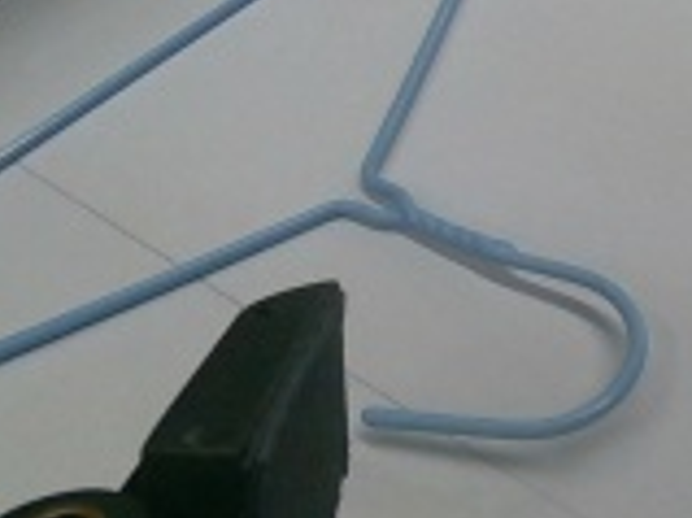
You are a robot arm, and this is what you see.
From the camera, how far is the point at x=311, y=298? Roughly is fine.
~107 mm
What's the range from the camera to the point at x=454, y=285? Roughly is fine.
~233 mm
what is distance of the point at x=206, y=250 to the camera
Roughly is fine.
~259 mm
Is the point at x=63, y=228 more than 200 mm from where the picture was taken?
yes
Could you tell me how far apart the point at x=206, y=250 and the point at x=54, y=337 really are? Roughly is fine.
~43 mm
